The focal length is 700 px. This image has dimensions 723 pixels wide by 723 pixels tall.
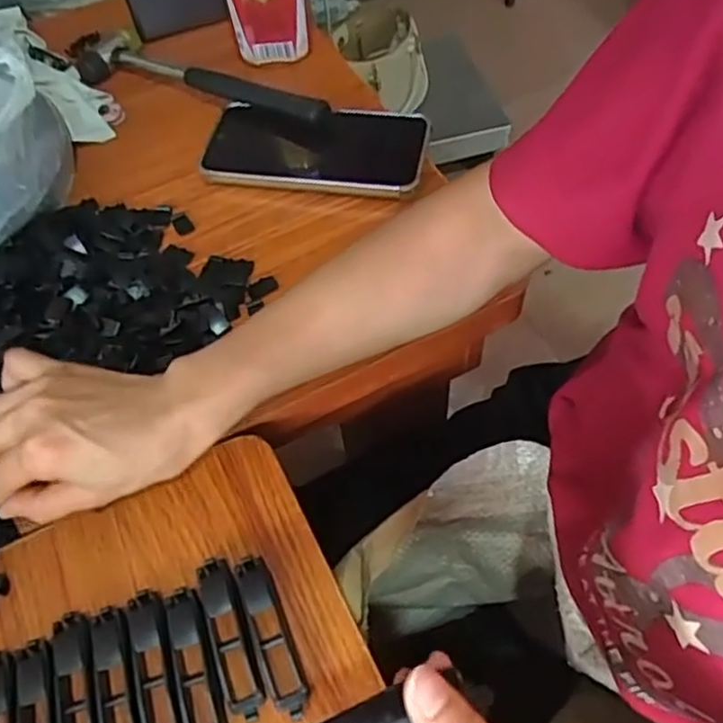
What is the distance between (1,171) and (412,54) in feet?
2.666

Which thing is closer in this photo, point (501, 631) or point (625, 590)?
point (625, 590)

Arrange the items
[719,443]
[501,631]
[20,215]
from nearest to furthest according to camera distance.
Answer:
[719,443] → [20,215] → [501,631]

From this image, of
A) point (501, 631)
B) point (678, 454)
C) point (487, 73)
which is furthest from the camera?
point (487, 73)

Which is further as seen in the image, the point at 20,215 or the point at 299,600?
the point at 20,215

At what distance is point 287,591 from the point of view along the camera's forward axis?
1.199 feet

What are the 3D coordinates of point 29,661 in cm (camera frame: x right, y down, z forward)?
(-16.1, 14.4, 34.3)

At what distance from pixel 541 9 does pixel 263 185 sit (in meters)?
1.237

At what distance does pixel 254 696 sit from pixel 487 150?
3.446ft

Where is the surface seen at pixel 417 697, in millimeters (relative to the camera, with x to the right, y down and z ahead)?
(19, 112, 238)

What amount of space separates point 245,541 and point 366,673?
0.091 meters

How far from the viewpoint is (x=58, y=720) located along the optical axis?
334 millimetres

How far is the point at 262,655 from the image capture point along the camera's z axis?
348 mm

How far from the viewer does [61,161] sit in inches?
19.62

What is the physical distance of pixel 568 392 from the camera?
0.472 metres

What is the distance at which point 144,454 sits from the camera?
13.94 inches

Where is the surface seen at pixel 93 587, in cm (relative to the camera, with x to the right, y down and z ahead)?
(-14.2, 11.9, 37.4)

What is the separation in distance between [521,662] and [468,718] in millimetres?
502

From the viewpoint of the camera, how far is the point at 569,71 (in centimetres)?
149.6

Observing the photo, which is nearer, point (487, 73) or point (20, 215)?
point (20, 215)

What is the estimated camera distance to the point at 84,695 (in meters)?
0.339

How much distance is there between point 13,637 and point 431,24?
4.543 feet

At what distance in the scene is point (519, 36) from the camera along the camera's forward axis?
4.807 ft
